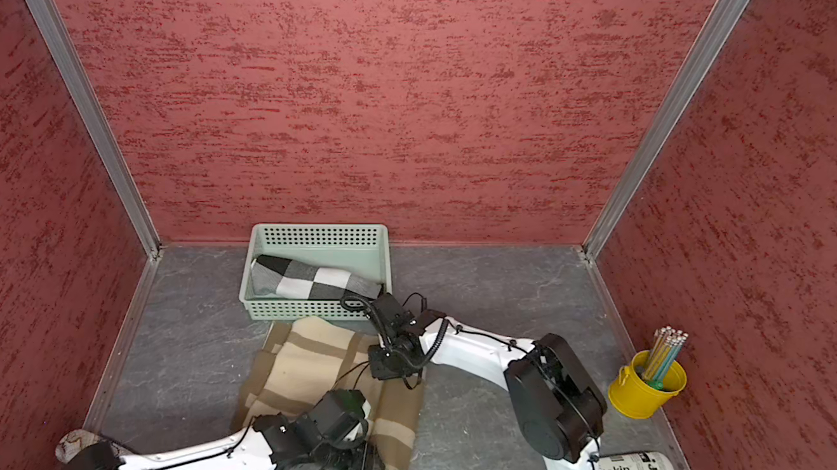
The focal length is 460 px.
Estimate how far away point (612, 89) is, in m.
0.930
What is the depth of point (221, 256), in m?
1.210
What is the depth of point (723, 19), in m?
0.812
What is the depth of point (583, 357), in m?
1.031
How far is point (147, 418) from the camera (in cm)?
93.3
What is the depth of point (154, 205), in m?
1.176
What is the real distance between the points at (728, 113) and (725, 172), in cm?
10.8
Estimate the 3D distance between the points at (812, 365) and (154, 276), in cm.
131.3
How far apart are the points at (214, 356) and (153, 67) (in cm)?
60.0
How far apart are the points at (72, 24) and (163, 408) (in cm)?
74.8
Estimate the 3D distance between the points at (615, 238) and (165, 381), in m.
1.138
